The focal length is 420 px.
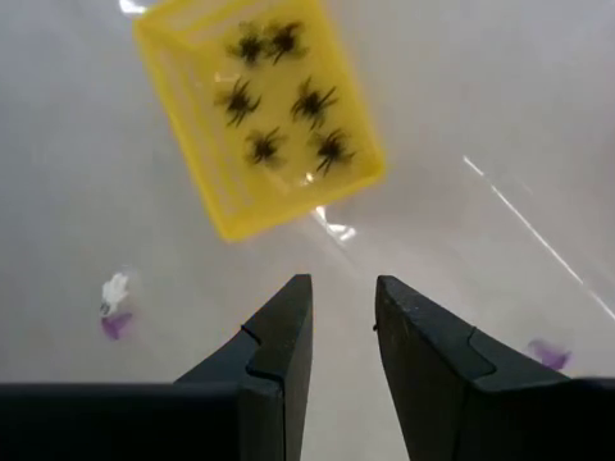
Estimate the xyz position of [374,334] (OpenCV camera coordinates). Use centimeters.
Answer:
(5.0, 7.8, 31.2)

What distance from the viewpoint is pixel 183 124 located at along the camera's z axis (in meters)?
0.265

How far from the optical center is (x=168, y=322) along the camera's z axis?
13.54 inches

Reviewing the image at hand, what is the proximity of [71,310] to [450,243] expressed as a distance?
0.319 metres

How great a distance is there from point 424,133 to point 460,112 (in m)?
0.027

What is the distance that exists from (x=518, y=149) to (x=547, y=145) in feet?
0.060

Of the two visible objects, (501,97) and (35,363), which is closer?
(501,97)

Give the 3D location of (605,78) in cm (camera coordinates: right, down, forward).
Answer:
(18.9, -9.7, 25.9)

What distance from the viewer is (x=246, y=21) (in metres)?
0.287

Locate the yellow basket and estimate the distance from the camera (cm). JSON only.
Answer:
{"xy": [259, 109], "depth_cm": 30.1}

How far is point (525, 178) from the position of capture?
0.277 metres

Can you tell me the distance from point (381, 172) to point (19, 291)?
33.6cm

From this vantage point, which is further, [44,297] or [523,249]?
[44,297]

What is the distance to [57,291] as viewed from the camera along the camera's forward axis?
0.362 m

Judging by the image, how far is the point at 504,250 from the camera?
0.937 ft

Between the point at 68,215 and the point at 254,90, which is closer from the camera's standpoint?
the point at 254,90

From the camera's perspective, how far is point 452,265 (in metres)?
0.294

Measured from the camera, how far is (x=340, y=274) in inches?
12.23
